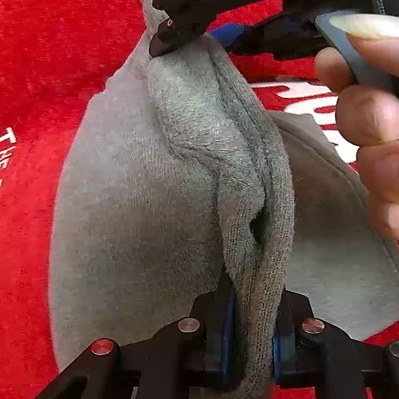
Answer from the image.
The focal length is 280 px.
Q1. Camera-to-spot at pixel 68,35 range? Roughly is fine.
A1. 27 centimeters

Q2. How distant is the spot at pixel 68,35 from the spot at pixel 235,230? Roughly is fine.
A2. 31 centimeters

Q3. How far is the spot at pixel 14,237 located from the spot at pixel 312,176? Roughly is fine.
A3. 29 centimeters

